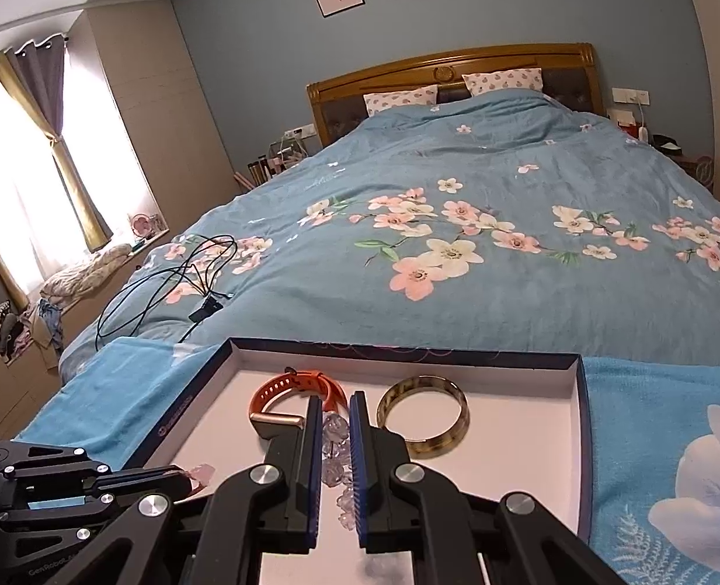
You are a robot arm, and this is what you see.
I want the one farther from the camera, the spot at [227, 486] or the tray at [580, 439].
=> the tray at [580, 439]
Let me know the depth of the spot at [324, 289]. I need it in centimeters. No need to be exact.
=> about 51 centimeters
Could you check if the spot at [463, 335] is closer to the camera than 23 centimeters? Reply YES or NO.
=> NO
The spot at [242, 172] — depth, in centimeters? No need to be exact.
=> about 274 centimeters
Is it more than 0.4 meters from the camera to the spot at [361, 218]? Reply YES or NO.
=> YES
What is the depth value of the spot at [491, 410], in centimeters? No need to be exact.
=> about 22 centimeters
